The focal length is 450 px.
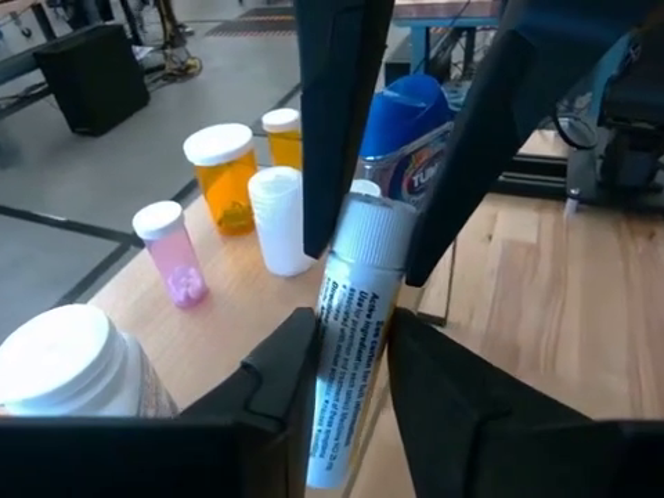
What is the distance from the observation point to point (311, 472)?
0.369ft

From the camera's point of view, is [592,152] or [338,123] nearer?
[338,123]

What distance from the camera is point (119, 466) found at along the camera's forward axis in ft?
0.111

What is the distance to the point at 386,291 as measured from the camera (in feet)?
0.326

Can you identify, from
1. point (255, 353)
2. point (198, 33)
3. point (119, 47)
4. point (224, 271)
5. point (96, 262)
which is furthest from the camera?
point (198, 33)

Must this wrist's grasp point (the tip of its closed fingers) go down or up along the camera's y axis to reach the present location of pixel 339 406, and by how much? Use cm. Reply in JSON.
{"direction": "down", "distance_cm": 1.8}

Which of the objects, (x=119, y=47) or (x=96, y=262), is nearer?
(x=96, y=262)

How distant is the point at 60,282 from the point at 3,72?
1599mm

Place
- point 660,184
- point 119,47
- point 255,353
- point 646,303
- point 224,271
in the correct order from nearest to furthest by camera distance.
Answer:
point 255,353 < point 224,271 < point 646,303 < point 660,184 < point 119,47

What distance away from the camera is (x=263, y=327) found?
24.9 cm

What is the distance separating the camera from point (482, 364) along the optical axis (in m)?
0.077

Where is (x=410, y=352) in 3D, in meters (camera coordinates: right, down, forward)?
(0.015, 0.020, 0.086)

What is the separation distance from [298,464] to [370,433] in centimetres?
30.1

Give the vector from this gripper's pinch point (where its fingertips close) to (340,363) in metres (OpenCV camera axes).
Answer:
(-0.005, 0.007, -0.005)

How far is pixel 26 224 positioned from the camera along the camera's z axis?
2.127 meters

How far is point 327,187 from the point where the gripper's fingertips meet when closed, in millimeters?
37

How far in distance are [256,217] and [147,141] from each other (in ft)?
9.005

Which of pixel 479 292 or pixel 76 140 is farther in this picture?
pixel 76 140

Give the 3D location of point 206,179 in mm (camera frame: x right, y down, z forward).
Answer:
(-83, -46, 295)

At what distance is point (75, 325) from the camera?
0.149m

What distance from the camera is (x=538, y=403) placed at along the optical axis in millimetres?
63

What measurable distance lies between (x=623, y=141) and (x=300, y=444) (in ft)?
1.801

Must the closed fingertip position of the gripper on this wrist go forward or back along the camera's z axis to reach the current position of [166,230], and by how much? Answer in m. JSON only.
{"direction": "forward", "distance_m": 0.127}

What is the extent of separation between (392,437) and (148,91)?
10.906ft

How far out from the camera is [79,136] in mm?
2886

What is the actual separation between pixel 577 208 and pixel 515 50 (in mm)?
526

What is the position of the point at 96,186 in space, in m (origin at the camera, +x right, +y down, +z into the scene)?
(-1.260, -0.336, 2.345)
